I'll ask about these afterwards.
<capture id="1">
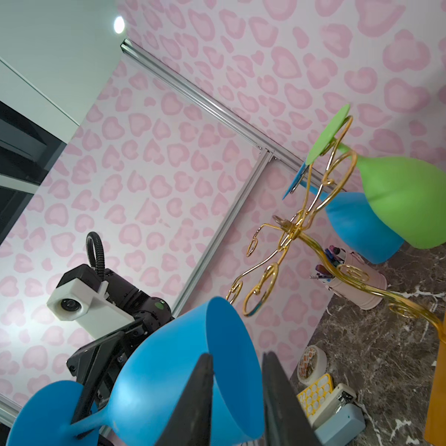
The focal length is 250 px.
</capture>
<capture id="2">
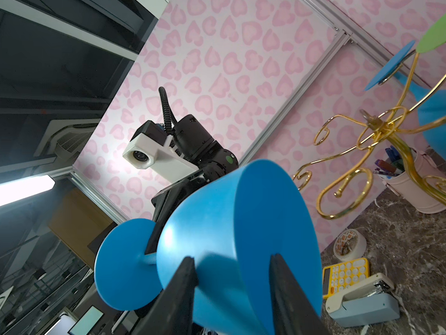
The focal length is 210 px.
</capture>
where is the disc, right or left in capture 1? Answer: left
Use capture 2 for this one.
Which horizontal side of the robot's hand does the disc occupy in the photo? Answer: left
